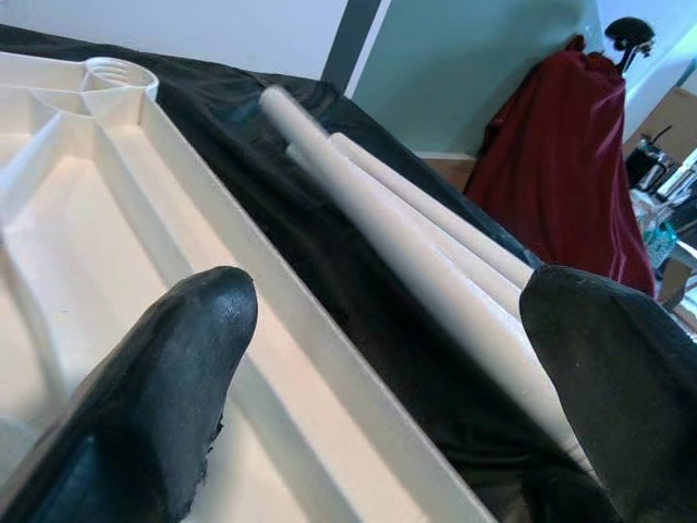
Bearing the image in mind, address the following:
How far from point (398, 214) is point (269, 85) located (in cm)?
34.4

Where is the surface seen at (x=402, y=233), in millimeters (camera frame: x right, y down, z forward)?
(36, -18, 311)

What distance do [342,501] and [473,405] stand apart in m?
0.11

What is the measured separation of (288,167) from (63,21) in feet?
0.98

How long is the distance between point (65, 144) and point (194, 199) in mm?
86

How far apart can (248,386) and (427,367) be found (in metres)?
0.12

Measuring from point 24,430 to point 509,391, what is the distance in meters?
0.23

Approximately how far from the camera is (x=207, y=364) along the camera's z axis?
7.7 cm

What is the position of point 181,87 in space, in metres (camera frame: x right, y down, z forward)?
(-0.169, -0.170, 0.430)

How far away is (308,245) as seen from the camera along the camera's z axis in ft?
1.03

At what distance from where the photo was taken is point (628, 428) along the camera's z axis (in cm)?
6.8

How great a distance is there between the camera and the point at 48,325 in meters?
0.18

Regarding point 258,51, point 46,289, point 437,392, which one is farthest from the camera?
point 258,51

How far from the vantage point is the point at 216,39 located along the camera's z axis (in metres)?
0.57

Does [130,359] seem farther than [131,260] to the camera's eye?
No

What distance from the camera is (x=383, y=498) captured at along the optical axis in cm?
18.0

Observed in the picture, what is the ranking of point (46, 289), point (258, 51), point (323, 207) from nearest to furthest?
point (46, 289) < point (323, 207) < point (258, 51)

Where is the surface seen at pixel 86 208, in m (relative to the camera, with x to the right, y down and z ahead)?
(-0.147, -0.028, 0.240)

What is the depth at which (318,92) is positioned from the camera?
0.63 m

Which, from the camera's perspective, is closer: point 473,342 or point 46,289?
point 46,289

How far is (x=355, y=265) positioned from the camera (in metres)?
0.31

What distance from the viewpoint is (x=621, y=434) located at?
70 mm

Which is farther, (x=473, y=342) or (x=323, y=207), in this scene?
(x=323, y=207)
